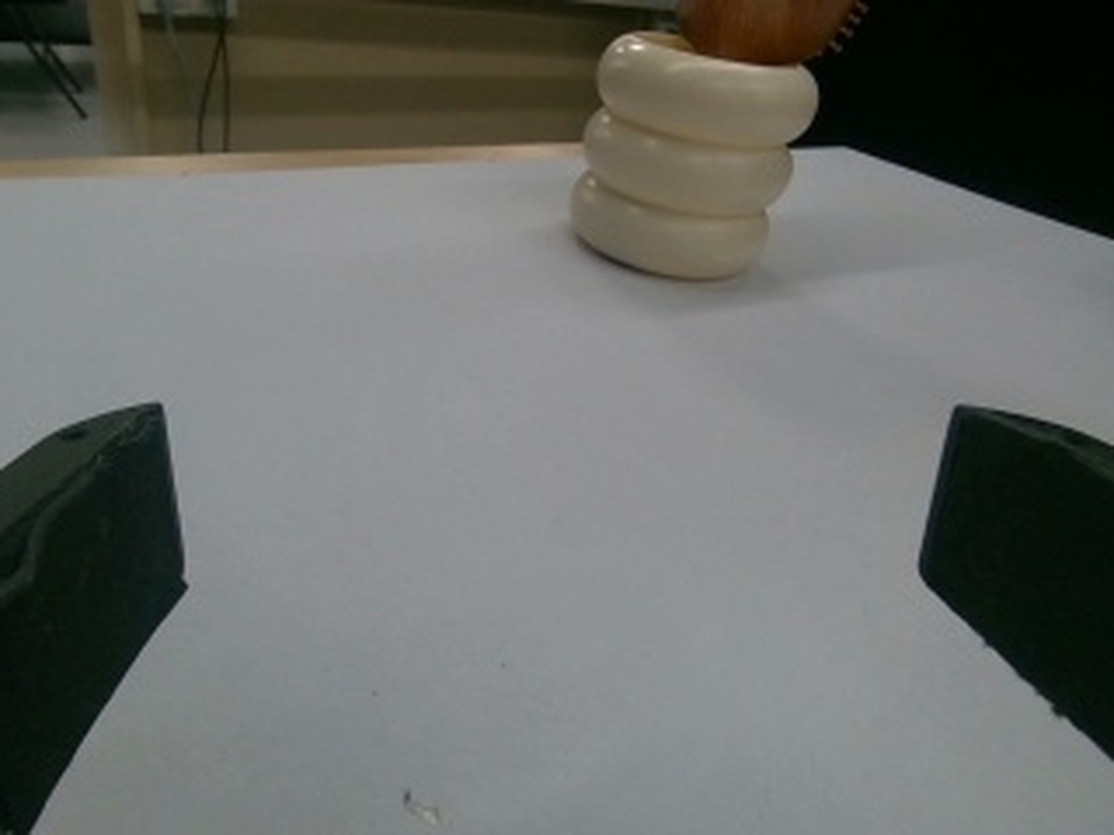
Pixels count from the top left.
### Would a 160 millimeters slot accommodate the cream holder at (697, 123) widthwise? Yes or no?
yes

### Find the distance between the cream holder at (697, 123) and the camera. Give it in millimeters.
335

